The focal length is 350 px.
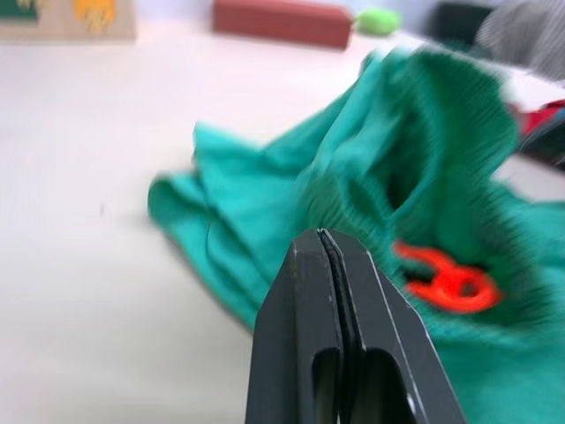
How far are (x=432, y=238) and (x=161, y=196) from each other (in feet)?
0.464

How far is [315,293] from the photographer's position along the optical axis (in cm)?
6.4

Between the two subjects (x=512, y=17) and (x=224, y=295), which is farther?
(x=512, y=17)

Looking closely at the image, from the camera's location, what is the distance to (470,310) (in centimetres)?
13.9

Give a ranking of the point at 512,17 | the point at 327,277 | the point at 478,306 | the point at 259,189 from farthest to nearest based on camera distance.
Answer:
the point at 512,17, the point at 259,189, the point at 478,306, the point at 327,277

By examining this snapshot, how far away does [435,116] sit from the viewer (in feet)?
0.499

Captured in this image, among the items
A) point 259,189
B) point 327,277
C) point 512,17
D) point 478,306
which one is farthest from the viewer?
point 512,17

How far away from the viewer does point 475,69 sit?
0.145 m

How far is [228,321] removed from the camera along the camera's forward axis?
14.7cm

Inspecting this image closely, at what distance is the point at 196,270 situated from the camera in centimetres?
16.4

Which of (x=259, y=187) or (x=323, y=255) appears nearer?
(x=323, y=255)

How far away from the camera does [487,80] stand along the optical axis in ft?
0.470

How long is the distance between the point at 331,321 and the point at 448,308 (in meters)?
0.102

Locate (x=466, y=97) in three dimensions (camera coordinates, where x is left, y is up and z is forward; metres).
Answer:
(-0.079, 0.049, 0.148)

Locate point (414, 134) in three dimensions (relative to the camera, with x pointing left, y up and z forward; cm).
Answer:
(-6.0, 3.5, 15.7)

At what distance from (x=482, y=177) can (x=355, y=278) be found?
0.107 meters

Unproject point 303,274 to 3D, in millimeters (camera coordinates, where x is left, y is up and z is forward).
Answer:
(-4, -12, 67)

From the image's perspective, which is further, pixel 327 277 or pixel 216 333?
pixel 216 333

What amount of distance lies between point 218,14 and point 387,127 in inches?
20.03

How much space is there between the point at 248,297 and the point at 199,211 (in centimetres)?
5.8

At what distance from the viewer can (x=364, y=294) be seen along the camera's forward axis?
2.55 inches

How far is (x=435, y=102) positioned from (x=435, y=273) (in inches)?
2.99

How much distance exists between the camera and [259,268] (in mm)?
159
